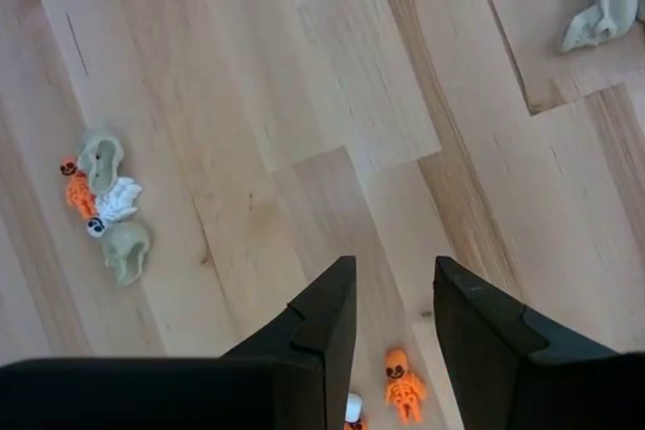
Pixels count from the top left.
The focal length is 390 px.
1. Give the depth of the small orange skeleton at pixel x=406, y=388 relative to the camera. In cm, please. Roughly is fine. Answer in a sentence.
Judging by eye, the small orange skeleton at pixel x=406, y=388 is 19cm from the camera.
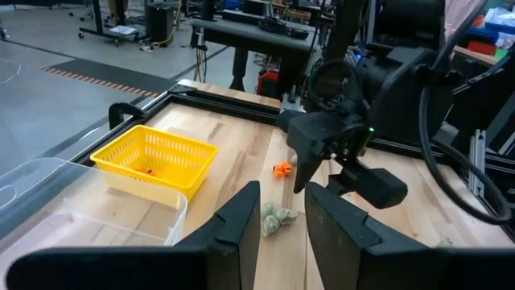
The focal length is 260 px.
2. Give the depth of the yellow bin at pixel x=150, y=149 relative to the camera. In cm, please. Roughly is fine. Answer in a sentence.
Judging by eye, the yellow bin is 46cm from the camera.
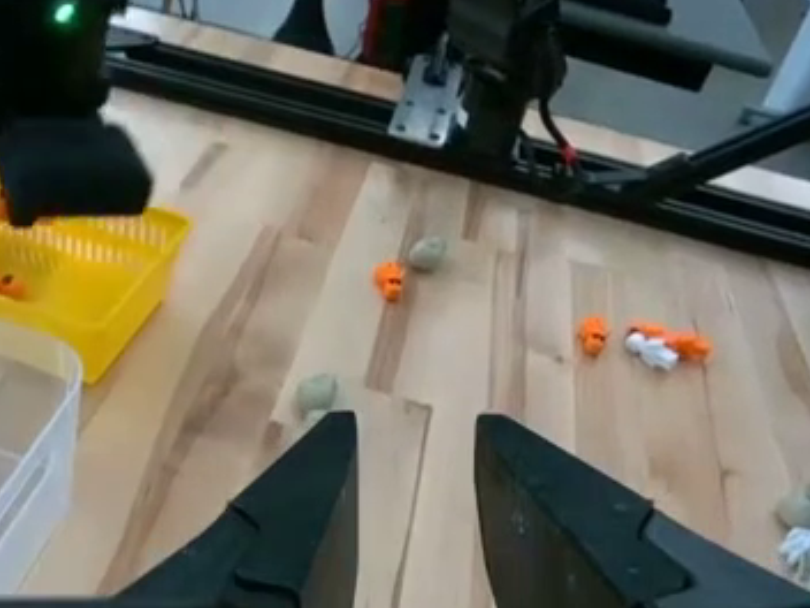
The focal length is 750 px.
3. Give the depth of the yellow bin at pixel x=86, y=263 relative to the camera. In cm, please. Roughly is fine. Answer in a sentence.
Judging by eye, the yellow bin is 47cm from the camera.
